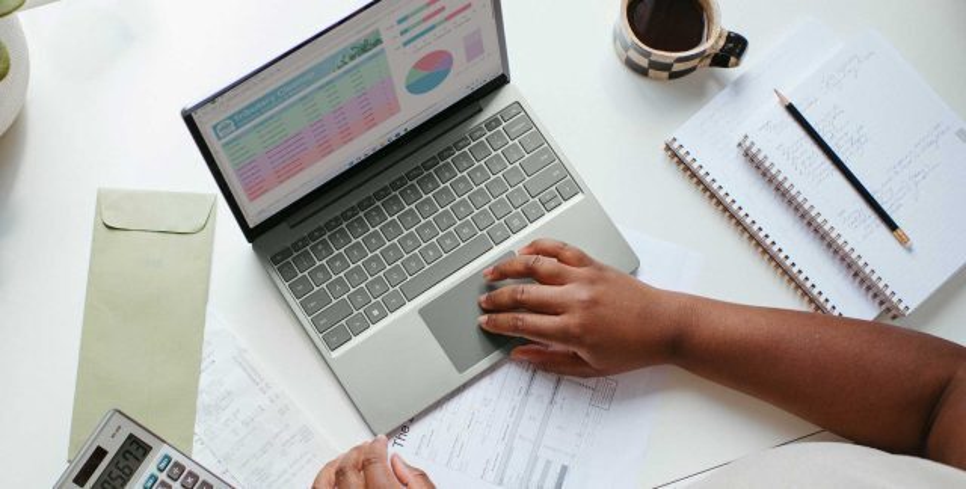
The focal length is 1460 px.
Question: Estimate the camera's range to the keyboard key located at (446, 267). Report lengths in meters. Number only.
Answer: 1.318

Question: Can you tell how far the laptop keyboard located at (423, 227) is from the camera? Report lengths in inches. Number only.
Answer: 52.1

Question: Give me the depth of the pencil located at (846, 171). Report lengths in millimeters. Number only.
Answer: 1347

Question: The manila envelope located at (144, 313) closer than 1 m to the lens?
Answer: No

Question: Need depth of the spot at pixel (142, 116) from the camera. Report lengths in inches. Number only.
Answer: 52.9

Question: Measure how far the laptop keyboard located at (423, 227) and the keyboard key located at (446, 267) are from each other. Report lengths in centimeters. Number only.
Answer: 4.2

